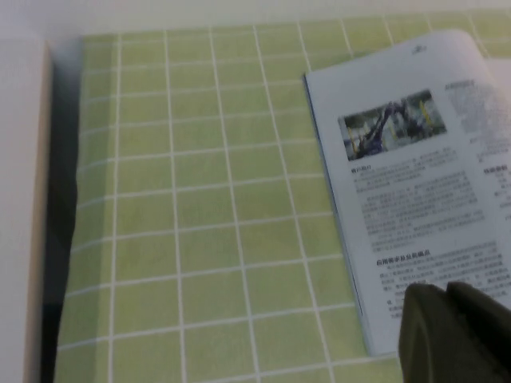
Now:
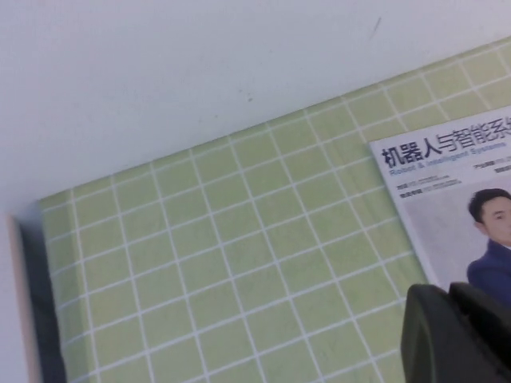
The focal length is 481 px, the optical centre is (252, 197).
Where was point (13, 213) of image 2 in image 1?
[52, 45]
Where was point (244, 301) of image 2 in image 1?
[292, 170]
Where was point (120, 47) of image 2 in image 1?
out of view
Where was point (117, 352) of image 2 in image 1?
[143, 189]
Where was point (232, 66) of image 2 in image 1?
out of view
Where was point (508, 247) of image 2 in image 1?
out of view
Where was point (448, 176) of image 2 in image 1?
out of view
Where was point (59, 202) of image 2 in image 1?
[104, 43]
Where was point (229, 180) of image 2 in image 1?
[293, 58]
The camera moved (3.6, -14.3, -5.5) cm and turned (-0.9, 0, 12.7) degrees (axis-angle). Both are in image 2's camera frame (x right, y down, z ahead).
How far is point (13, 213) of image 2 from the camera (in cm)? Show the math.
Same point in image 1: (52, 45)
Lens distortion: small
Without the rotation = (52, 45) rotated by (0.9, 0, -12.7) degrees = (22, 85)
Disparity in y = 85 − 213 = -128 px
Pixels from centre = 85 − 197 = -112 px
Depth = (focal length × move down − pixels from centre × move ahead) ÷ disparity = (481 × (-14.3) − (-112) × (-5.5)) ÷ (-128) = (-6878.3 − 616) ÷ (-128) = -7494.3 ÷ (-128) = 58.5 cm
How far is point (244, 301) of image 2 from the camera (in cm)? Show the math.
Same point in image 1: (292, 170)
Lens distortion: small
Without the rotation = (292, 170) rotated by (0.9, 0, -12.7) degrees = (284, 154)
Disparity in y = 154 − 301 = -147 px
Pixels from centre = 154 − 197 = -43 px
Depth = (focal length × move down − pixels from centre × move ahead) ÷ disparity = (481 × (-14.3) − (-43) × (-5.5)) ÷ (-147) = (-6878.3 − 236.5) ÷ (-147) = -7114.8 ÷ (-147) = 48.4 cm
